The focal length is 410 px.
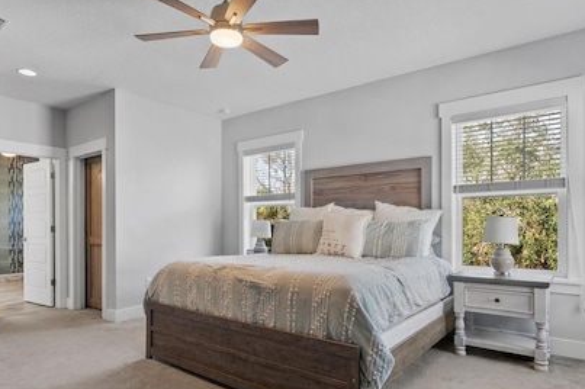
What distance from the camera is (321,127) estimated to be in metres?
4.88

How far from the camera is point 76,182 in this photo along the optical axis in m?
5.31

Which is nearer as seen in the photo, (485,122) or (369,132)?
(485,122)

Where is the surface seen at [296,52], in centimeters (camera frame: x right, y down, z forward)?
(4, -125, 374)

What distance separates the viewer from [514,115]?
3.65 metres

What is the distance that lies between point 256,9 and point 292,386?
99.2 inches

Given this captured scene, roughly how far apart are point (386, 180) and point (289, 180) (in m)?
1.41

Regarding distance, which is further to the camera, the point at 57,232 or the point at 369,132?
the point at 57,232

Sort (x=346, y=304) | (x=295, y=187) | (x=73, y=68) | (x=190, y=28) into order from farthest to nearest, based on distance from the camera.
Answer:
1. (x=295, y=187)
2. (x=73, y=68)
3. (x=190, y=28)
4. (x=346, y=304)

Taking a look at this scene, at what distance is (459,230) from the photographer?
3.85m

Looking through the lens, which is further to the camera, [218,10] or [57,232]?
[57,232]

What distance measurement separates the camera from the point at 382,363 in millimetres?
2003

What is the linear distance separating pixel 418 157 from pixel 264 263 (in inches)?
81.2

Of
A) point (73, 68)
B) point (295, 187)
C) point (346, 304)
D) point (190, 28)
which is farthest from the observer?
point (295, 187)

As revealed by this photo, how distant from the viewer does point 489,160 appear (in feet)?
12.3

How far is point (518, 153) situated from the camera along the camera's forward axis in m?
3.61

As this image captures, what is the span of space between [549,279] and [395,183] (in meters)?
1.64

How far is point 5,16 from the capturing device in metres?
3.03

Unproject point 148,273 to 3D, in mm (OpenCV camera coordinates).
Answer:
(-1731, 961, 4830)

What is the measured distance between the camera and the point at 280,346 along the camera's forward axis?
2.32 m

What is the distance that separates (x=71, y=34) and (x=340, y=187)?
289 centimetres

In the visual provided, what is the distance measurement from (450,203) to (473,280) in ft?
3.02

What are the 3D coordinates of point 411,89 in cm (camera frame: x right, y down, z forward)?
(120, -105, 420)
